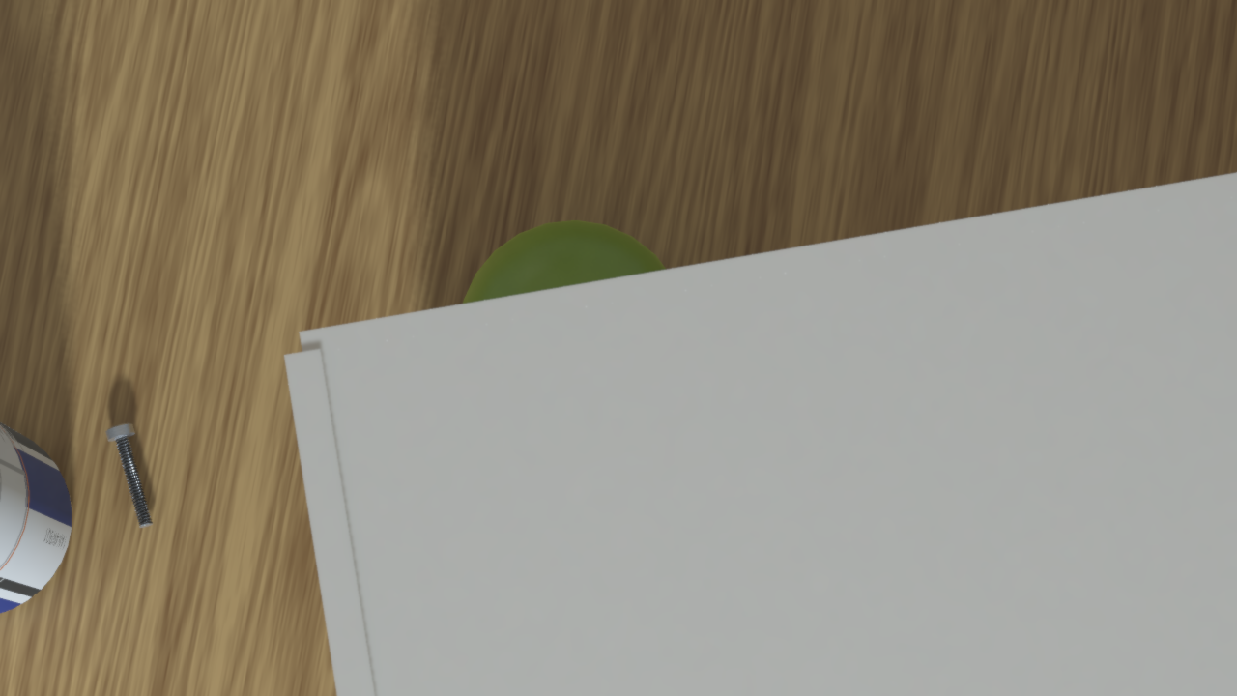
Straight-line distance, the surface at (1212, 82) to the surface at (27, 556)? Use inches.
about 13.8 inches
how about the bolt at (130, 470), is it farther than 15 inches from the camera
yes
Is the surface at (1212, 82) farther from the camera than the surface at (713, 428)?
yes
Am I right that the surface at (360, 580) is closer to the camera than the surface at (600, 231), or not?
yes
Which one is closer to the lens, the surface at (910, 449) or the surface at (27, 556), in this image?
the surface at (910, 449)
Estimate the true distance between the surface at (713, 428) and the bolt at (130, 470). Use inches.
about 13.1 inches
The surface at (600, 231) from the surface at (360, 580), distance? Use inches.
about 11.1 inches
how far away is the surface at (572, 377) from the surface at (910, 449)
Use inches.
about 2.2 inches
